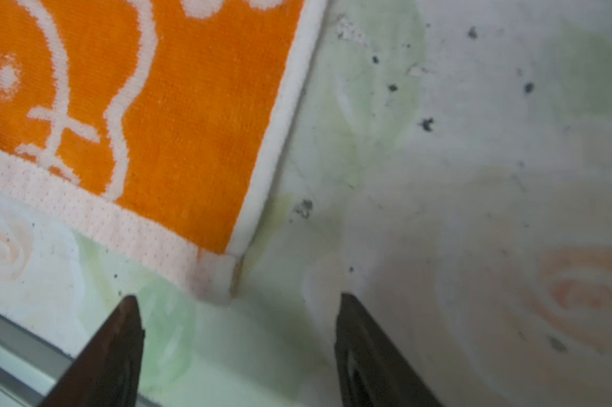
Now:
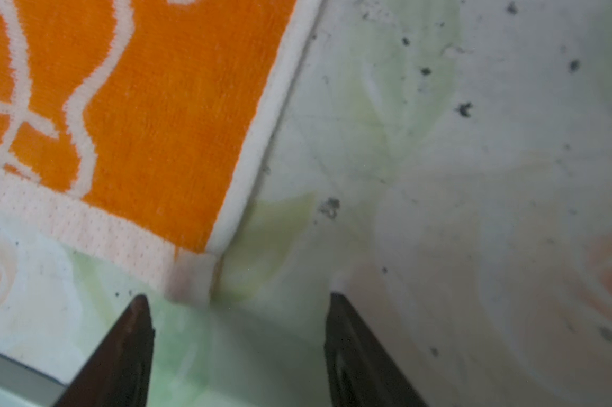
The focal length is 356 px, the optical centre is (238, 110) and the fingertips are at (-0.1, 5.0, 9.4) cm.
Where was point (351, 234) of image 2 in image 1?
[322, 234]
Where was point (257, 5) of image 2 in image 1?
[264, 19]
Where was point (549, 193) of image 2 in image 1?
[504, 206]
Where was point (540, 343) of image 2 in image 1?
[492, 348]
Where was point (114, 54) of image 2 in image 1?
[143, 65]
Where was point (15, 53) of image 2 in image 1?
[57, 65]
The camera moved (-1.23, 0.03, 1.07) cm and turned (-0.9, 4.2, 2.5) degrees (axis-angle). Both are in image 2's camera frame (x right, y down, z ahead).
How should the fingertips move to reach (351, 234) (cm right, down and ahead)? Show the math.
In image 1: (322, 234)
Lens distortion: small
Without the rotation = (322, 234) rotated by (0.9, -4.2, -2.5) degrees = (300, 223)
Disparity in x = 300 - 351 = -51 px
Pixels from centre = 300 - 238 = 62 px
Depth = (focal length * move right - pixels from centre * move ahead) / disparity = (356 * (-1.23) - 62 * 1.07) / (-51) = (-437.88 - 66.34) / (-51) = -504.22 / (-51) = 9.9 cm
Right of the camera ~ 3.1 cm
Down from the camera ~ 3.2 cm
Offset = (right, down, depth) - fingertips = (3.1, 3.2, 9.9) - (-0.1, 5.0, 9.4) = (3.2, -1.8, 0.5) cm
Is that point where the fingertips would close? maybe
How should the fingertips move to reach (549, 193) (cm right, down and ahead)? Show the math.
In image 1: (504, 206)
Lens distortion: small
Without the rotation = (504, 206) rotated by (0.9, -4.2, -2.5) degrees = (468, 185)
Disparity in x = 468 - 549 = -81 px
Pixels from centre = 468 - 238 = 230 px
Depth = (focal length * move right - pixels from centre * move ahead) / disparity = (356 * (-1.23) - 230 * 1.07) / (-81) = (-437.88 - 246.1) / (-81) = -683.98 / (-81) = 8.4 cm
Right of the camera ~ 7.4 cm
Down from the camera ~ 1.8 cm
Offset = (right, down, depth) - fingertips = (7.4, 1.8, 8.4) - (-0.1, 5.0, 9.4) = (7.5, -3.2, -1.0) cm
Is that point where the fingertips would close? no
